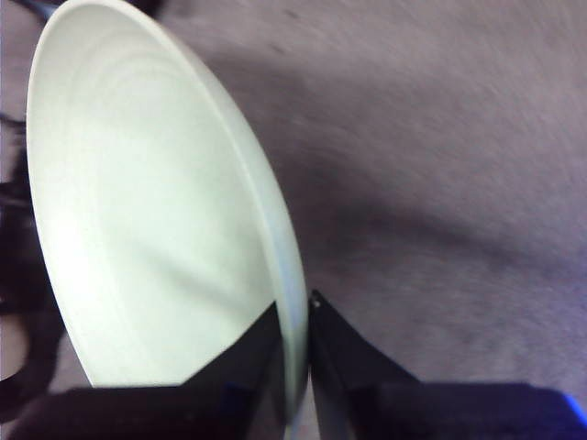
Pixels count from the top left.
Operator: Give the 3D distance separating the spot at 138,166 and the spot at 242,15. (in inches) Number only.
Robot: 6.6
Operator: The spot at 124,145 vs the spot at 242,15: is the first one farther from the camera? (yes/no)
Robot: No.
Operator: Depth difference? the spot at 321,225 vs. the spot at 138,166. (in inches) Number only.
Robot: 2.7
Operator: At what distance from the camera does the spot at 166,260 appear? (in inches) Number only.
Robot: 7.4
Operator: Depth to the spot at 99,332, please. (in inches) Number only.
Robot: 8.5
Operator: Let me know the depth of the spot at 465,248. (in inches) Number only.
Robot: 8.3
